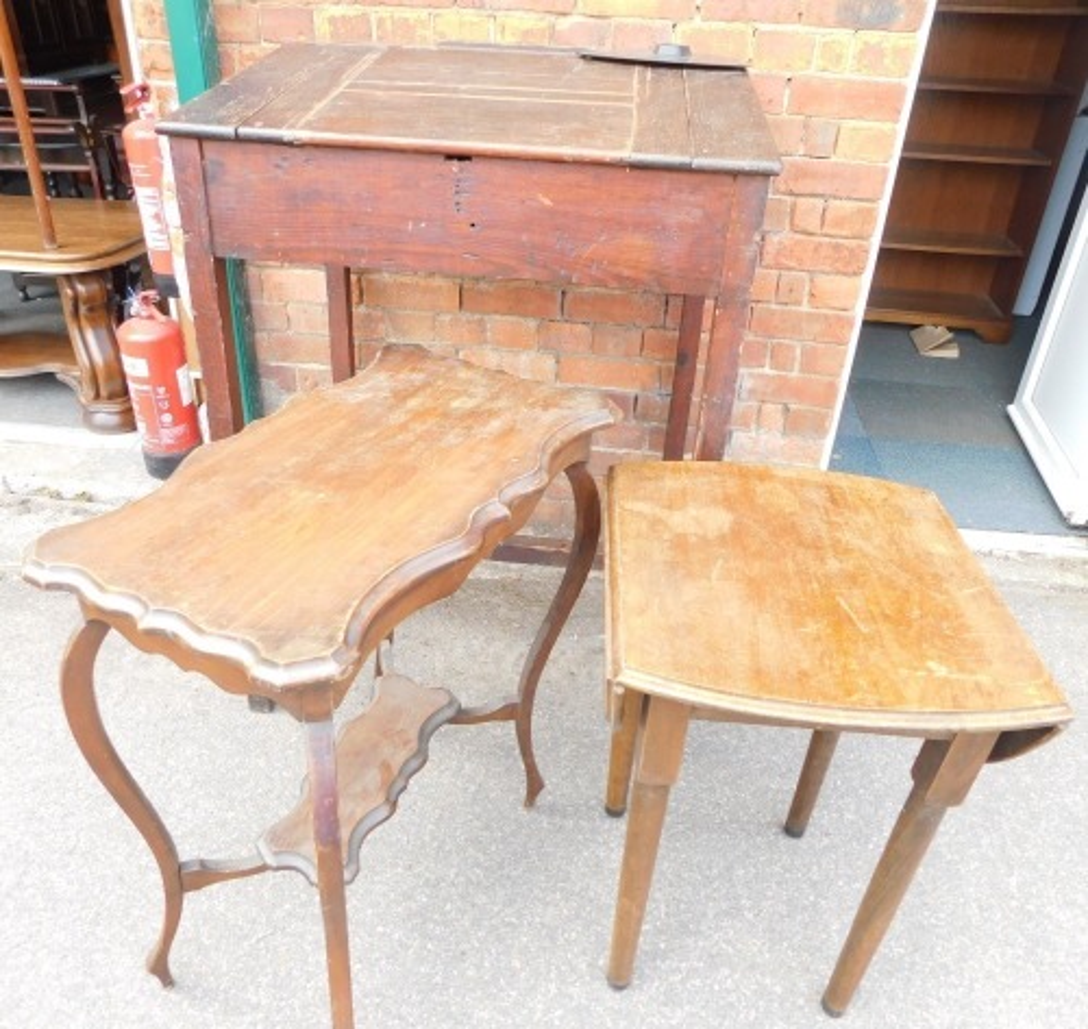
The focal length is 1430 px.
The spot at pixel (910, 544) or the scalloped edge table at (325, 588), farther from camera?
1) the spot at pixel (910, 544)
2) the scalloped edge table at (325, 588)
1
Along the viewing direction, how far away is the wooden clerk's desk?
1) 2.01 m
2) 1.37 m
1
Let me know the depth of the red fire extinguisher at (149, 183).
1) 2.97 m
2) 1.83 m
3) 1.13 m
1
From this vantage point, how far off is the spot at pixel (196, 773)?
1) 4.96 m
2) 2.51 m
2
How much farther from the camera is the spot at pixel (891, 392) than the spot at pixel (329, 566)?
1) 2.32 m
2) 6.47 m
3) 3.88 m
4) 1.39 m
1
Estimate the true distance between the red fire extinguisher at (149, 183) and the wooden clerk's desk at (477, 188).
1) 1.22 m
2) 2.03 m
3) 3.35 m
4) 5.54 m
1
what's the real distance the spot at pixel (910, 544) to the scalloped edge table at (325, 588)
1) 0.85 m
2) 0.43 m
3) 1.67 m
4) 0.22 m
1
